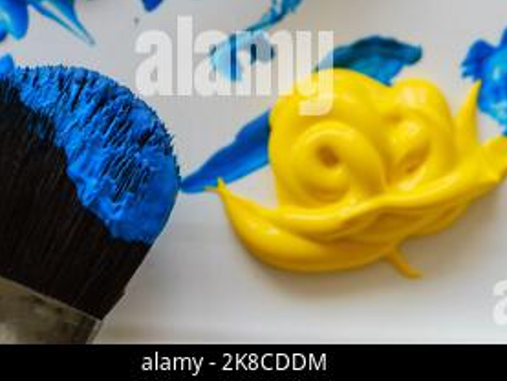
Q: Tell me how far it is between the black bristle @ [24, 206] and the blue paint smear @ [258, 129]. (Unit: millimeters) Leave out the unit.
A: 43
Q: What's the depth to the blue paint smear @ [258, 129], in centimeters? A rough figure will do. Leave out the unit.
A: 27
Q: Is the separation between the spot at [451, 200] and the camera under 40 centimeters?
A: yes
